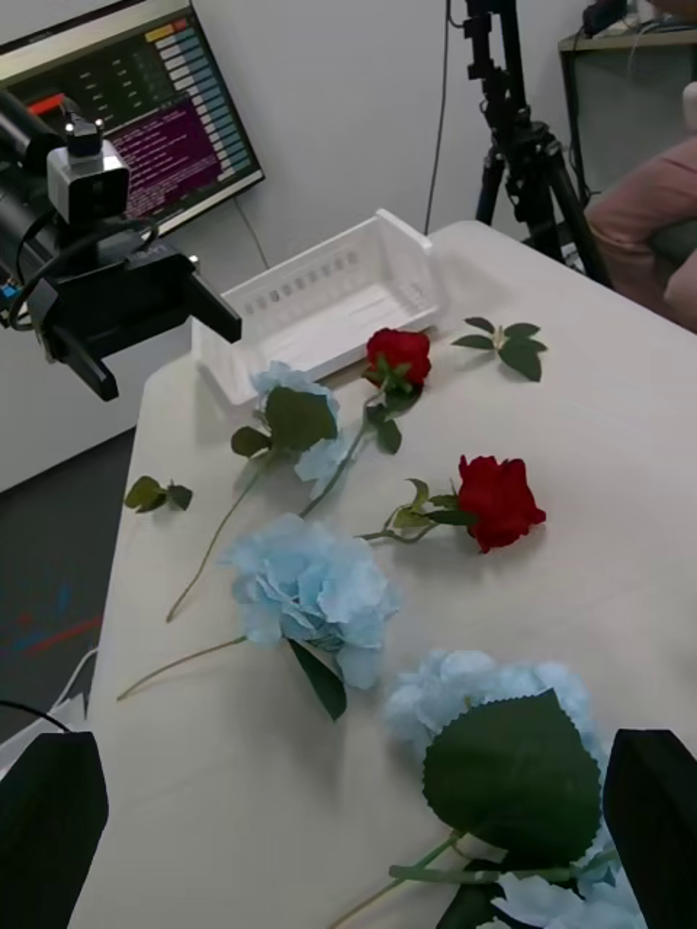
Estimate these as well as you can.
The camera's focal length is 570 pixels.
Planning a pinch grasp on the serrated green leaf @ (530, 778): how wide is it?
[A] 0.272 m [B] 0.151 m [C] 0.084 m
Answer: [C]
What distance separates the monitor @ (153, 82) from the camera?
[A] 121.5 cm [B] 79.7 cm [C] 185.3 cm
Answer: [C]
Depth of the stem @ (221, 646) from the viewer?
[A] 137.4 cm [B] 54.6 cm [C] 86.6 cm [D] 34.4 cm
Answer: [B]
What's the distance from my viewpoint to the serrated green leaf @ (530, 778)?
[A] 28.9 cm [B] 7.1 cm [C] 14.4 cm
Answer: [A]
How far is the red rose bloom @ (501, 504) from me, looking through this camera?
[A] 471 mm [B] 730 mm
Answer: [A]
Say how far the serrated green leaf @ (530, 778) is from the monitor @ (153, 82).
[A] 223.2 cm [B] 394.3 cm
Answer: [A]
